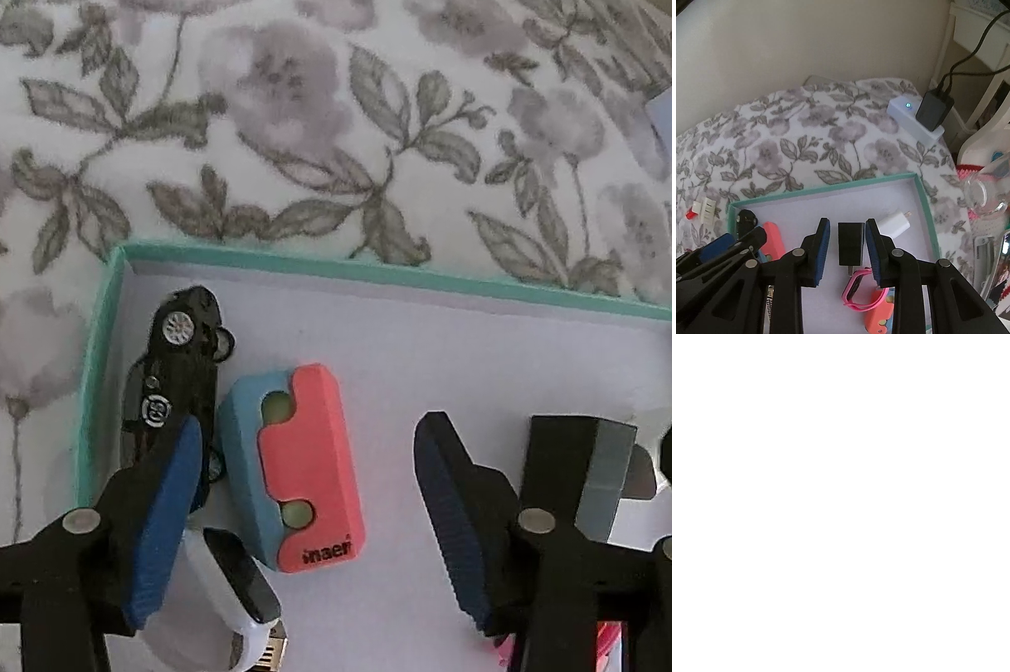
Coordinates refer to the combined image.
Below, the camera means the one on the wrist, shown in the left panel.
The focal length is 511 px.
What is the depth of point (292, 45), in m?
0.220
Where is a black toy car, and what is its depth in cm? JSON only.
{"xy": [174, 380], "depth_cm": 15.1}
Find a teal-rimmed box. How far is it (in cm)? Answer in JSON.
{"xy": [107, 322], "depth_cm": 15.9}
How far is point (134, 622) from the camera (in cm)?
6.3
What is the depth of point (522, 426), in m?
0.201
